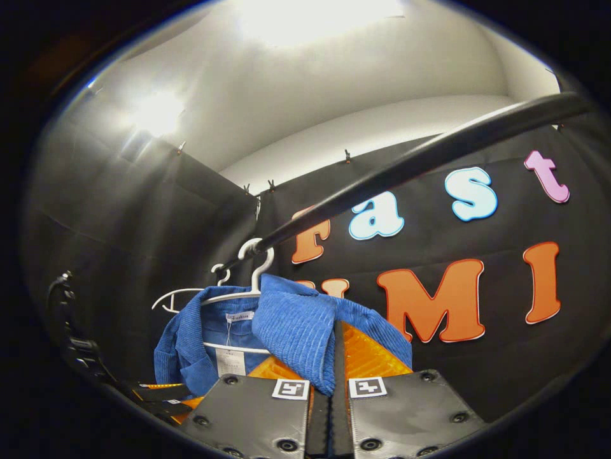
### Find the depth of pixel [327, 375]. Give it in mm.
69

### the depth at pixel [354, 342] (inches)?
3.8

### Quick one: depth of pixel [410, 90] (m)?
1.403

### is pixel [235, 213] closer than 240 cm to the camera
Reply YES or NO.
YES

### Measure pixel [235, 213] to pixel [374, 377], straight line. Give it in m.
1.199

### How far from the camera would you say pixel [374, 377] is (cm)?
6.0

